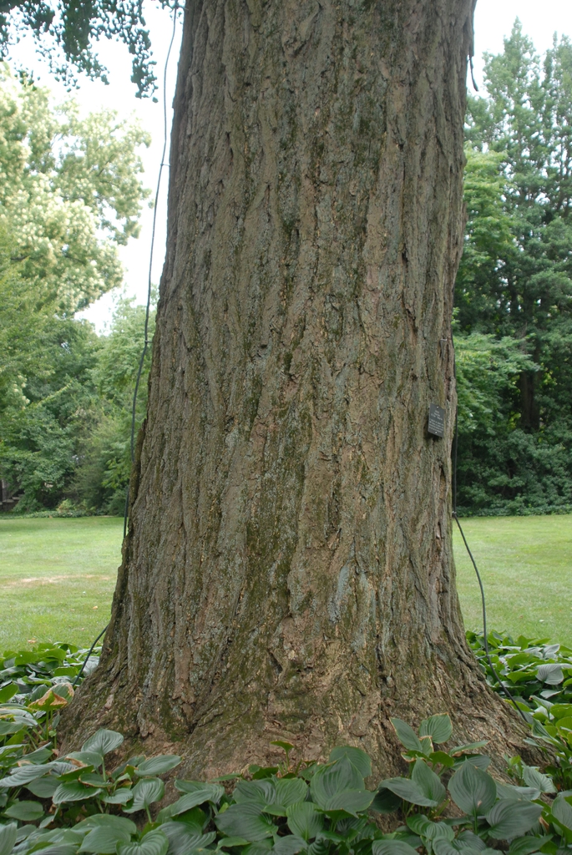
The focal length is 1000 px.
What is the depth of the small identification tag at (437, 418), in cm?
515.0
